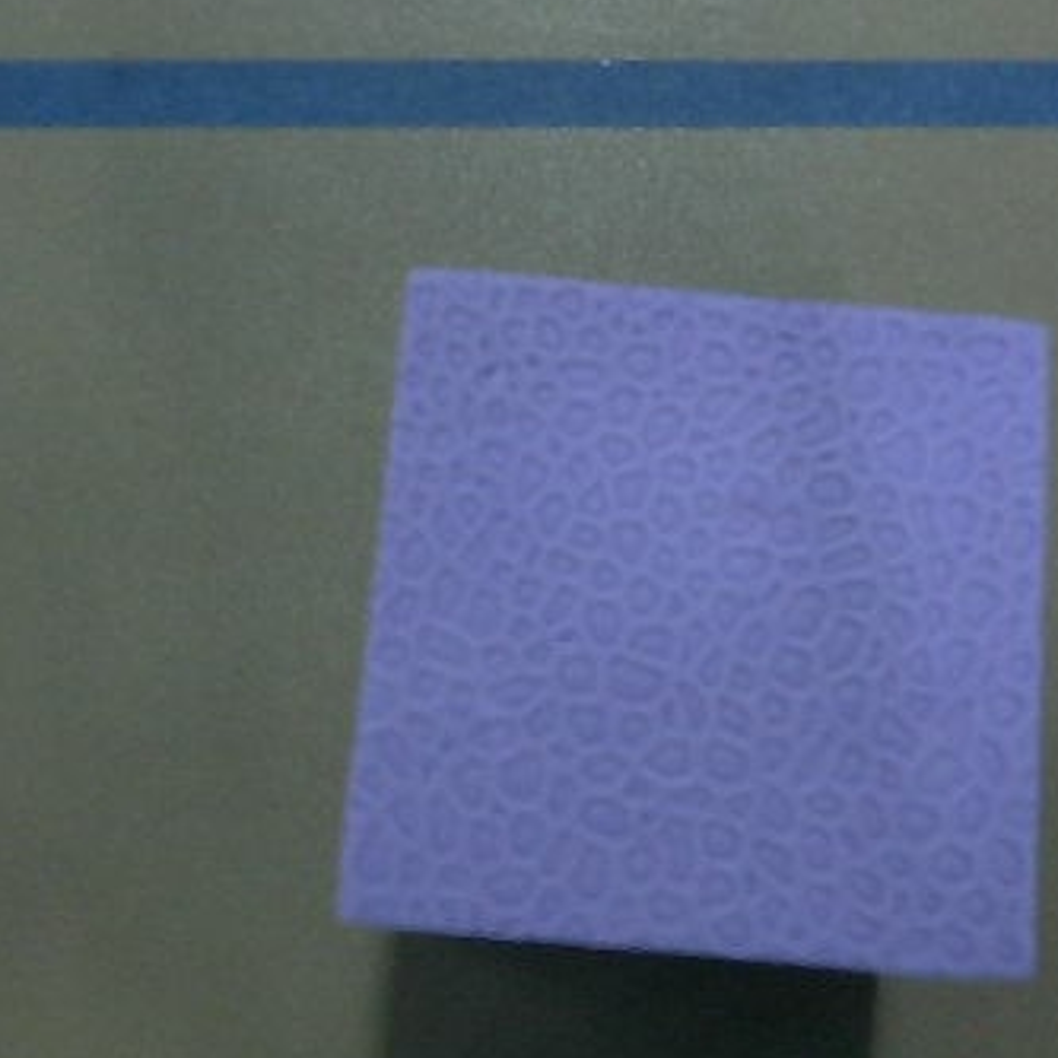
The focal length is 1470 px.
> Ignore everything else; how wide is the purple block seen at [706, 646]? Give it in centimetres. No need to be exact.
~6 centimeters
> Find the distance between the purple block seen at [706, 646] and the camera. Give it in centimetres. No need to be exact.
~13 centimeters
